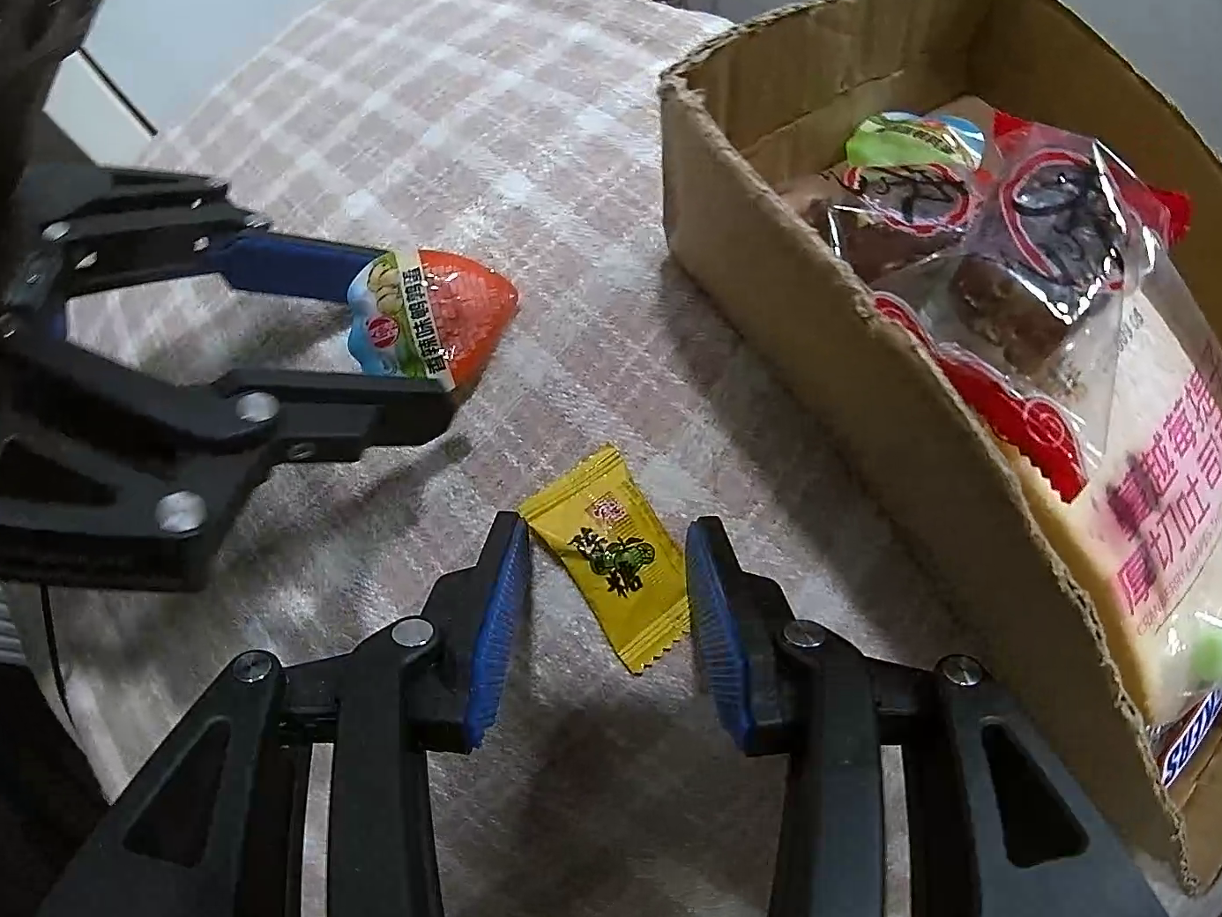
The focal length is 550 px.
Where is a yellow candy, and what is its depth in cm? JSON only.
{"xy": [596, 521], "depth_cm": 12.7}
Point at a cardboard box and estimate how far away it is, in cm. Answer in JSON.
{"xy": [763, 108], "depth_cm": 11.8}
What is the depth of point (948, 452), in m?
0.07
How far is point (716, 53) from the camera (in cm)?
9.6
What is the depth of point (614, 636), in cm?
11.8
